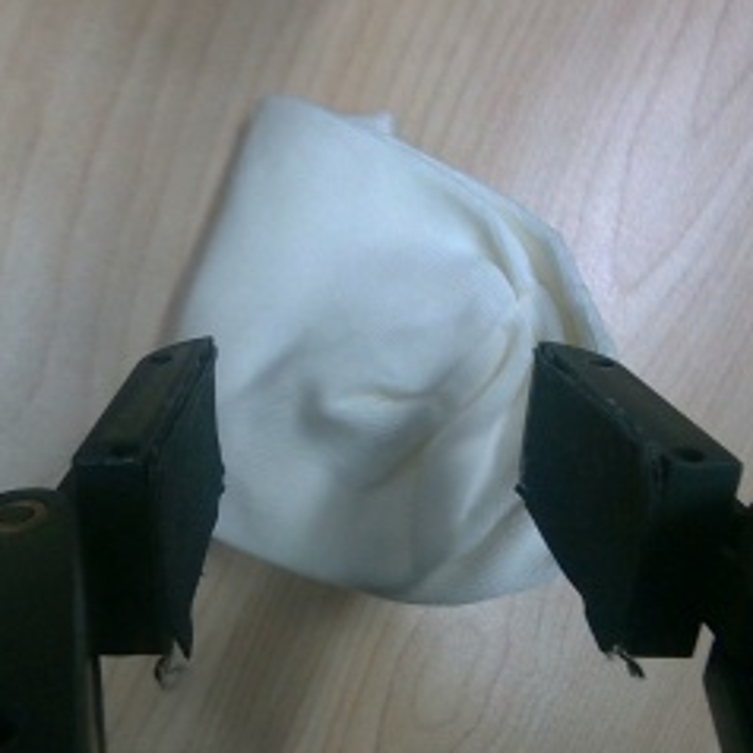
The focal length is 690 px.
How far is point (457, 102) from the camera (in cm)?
15.2
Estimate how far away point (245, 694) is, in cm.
15.0
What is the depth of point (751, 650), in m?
0.066
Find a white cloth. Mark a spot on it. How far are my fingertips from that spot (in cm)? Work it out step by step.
Where the fingertips would meet: pixel (368, 419), depth ≈ 11.4 cm
White cloth: pixel (381, 289), depth ≈ 13.8 cm
Forward = object depth - fingertip depth = 13.8 - 11.4 = 2.4 cm
Right of the fingertips ≈ 0.5 cm
Down from the fingertips ≈ -2.4 cm
Distance = √(forward² + right² + down²) = √(2.4² + 0.5² + (-2.4)²) = 3.4 cm
